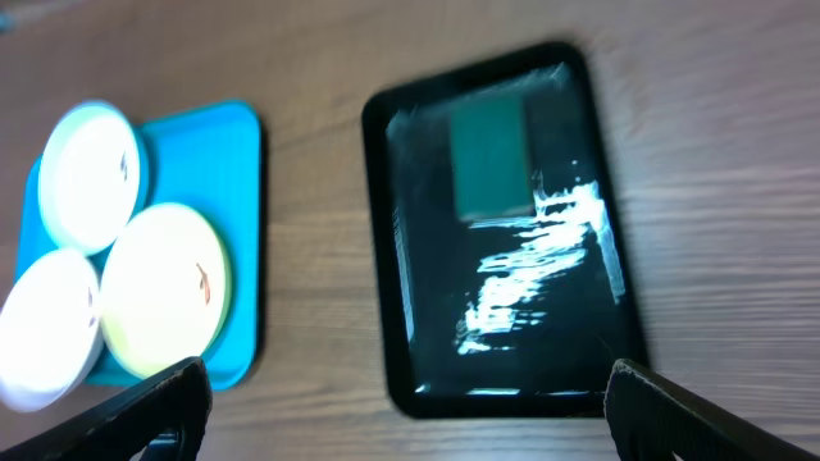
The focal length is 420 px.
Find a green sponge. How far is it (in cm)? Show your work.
Location: (488, 133)
Edge pixels: (482, 97), (496, 217)
Apparent span = √((496 − 482)² + (217 − 97)²) = 121 px
Actual span ≈ 9.7 cm
Depth = focal length × actual span ÷ apparent span = 420 × 9.7 ÷ 121 = 33.7 cm
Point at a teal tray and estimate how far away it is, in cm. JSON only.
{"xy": [203, 141], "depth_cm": 48.3}
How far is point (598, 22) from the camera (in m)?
0.339
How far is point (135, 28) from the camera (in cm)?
56.7
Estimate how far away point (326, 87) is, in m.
0.432
